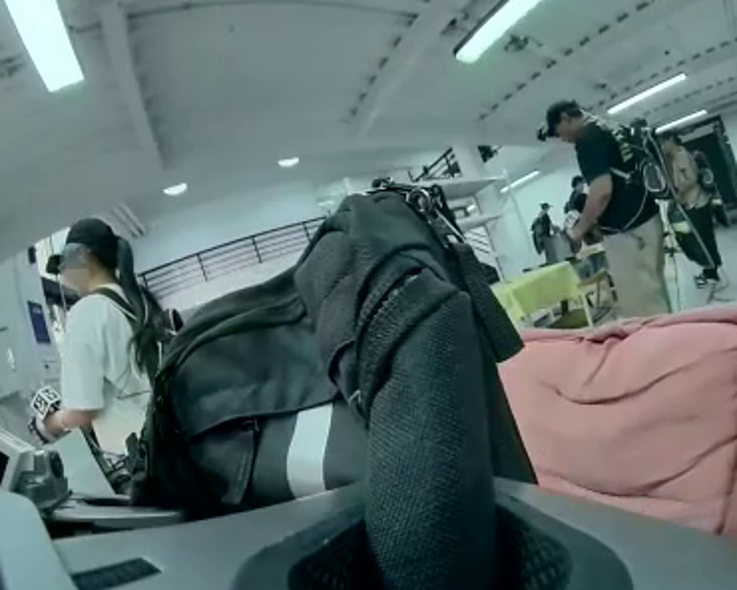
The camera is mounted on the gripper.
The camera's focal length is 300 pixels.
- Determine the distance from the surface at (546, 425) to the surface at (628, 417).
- Around 12.8 cm, point to point.
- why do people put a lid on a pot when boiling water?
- the lid traps heat and steam, so the water boils faster.
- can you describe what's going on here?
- a black bag fills the middle of the view, with something pink and cushioned to its right. several people are standing around a big white room with long ceiling lights, and some of them are wearing gear on their backs. there's also a table with a yellow-green cover in the background.
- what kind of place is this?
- a large indoor workspace
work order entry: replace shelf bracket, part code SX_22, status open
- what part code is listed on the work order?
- the part code is SX_22.
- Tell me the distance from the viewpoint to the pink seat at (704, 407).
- 18.1 cm or so.
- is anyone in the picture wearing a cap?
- yes, at least one person has a dark cap on.
